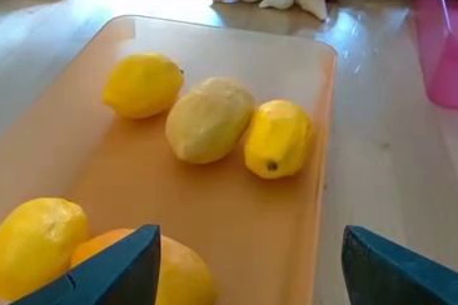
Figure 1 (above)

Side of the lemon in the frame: left.
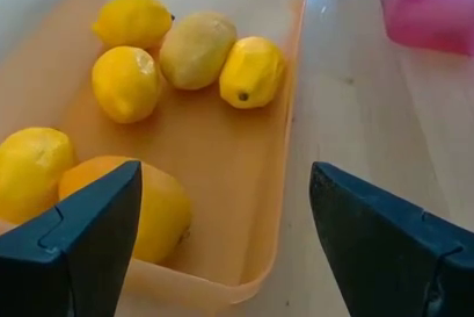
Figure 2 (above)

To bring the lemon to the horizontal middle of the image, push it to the right.
